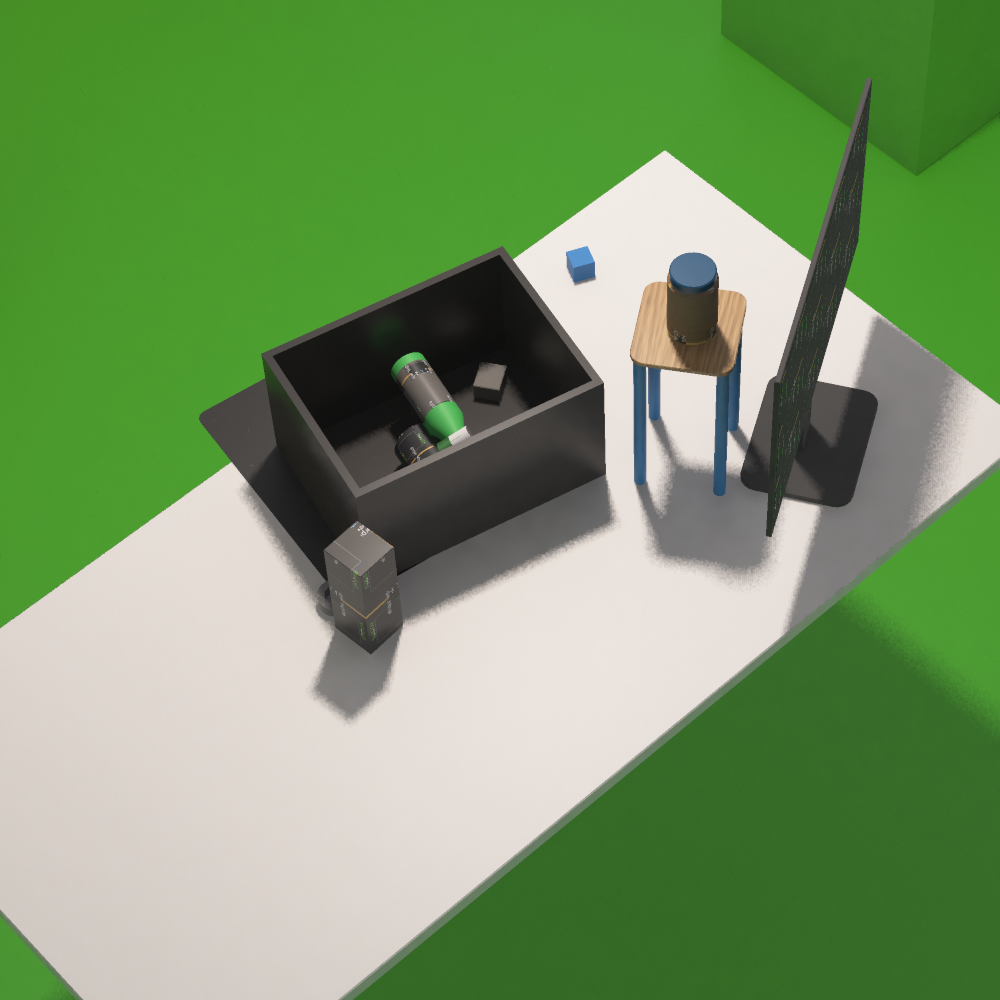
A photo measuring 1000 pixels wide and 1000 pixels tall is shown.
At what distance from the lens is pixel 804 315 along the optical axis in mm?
3988

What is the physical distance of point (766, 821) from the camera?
5.07m

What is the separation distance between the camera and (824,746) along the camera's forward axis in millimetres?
5156

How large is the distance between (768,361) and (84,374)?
5.544 ft

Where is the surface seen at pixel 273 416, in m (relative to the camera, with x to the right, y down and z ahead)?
(-0.336, -0.124, 4.407)

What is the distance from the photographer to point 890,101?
19.150ft

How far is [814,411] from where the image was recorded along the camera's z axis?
4.46 meters

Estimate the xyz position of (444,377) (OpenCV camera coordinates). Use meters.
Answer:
(-0.085, -0.187, 4.535)

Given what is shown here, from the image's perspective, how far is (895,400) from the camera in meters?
4.48

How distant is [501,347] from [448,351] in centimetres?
10.1

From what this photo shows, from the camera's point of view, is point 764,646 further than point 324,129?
No

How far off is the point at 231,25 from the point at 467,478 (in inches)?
90.09

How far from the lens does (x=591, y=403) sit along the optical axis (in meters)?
4.26

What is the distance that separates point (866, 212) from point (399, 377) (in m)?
1.76

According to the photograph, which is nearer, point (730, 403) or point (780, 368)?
point (780, 368)

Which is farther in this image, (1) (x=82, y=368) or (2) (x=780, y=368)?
(1) (x=82, y=368)

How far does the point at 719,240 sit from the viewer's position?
15.350 ft
